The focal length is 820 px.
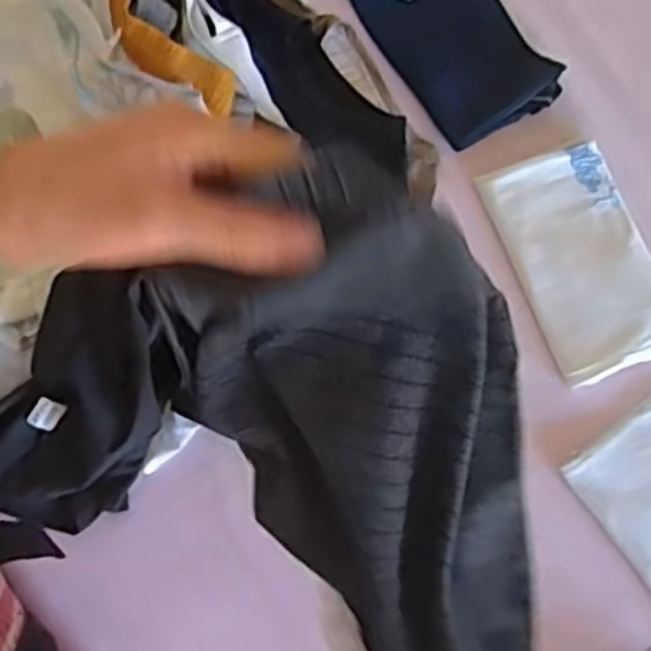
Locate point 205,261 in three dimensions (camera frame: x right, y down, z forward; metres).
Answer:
(-0.043, -0.023, 0.292)

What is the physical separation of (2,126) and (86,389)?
1.684 feet

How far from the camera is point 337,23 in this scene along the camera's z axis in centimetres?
92.6

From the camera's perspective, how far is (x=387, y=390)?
37.5cm

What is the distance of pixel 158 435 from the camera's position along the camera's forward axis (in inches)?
32.97

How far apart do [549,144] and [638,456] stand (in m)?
0.354

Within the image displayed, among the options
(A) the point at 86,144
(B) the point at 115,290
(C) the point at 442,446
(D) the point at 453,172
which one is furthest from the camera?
(D) the point at 453,172

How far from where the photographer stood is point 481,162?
3.043 feet

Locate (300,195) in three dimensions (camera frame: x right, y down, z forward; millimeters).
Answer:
(-9, -46, 293)

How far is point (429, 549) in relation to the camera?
40.4cm

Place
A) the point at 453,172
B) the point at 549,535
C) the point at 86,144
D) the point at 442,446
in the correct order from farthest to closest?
1. the point at 453,172
2. the point at 549,535
3. the point at 442,446
4. the point at 86,144

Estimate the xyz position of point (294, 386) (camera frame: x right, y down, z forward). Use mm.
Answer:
(-15, 28, 383)

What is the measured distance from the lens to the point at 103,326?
2.509 feet

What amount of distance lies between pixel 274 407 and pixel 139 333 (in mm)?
396

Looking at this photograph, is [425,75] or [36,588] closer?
[36,588]

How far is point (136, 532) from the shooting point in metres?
0.833

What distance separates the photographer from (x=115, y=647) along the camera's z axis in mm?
801

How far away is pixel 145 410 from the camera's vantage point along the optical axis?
0.802m

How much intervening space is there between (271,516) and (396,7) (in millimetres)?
704

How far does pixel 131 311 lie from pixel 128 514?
221 millimetres

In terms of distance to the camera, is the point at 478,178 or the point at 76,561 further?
the point at 478,178

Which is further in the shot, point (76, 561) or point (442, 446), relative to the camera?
point (76, 561)

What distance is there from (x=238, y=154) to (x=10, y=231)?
3.33 inches
